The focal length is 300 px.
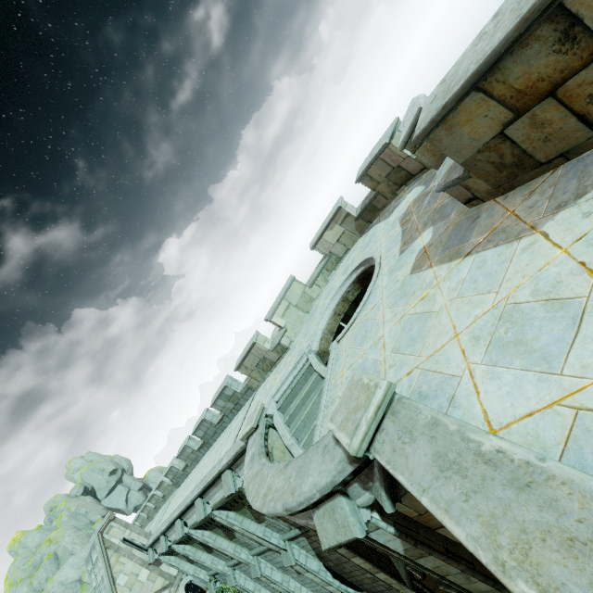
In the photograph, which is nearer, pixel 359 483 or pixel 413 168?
pixel 359 483

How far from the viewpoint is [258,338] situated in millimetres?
12656

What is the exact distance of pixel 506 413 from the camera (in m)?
2.30

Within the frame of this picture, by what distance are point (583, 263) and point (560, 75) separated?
171 cm

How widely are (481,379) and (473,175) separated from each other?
2.83 meters

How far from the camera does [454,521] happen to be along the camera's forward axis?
2039 mm

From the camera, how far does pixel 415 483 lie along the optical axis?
2514 mm

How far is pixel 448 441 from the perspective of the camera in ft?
8.00

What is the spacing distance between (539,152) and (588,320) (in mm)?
2220

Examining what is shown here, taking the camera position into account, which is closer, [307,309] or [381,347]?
[381,347]

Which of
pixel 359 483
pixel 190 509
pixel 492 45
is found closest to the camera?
pixel 492 45

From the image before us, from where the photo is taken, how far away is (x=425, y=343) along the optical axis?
379 centimetres

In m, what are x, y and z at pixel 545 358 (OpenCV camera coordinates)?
(1.90, 0.47, 2.27)

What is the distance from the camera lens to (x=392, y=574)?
11258 mm

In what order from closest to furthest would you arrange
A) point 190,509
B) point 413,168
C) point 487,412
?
1. point 487,412
2. point 413,168
3. point 190,509

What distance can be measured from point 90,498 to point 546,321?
55162mm

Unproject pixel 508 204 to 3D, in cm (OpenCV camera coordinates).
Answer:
(274, -119, 383)

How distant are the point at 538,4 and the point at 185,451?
22.6m

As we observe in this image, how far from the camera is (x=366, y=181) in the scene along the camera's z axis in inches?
394

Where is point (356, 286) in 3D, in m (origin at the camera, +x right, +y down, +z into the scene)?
(1.99, -0.32, 9.89)

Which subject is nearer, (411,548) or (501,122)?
(501,122)

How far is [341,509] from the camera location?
13.4 feet

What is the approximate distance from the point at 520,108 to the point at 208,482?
554 inches
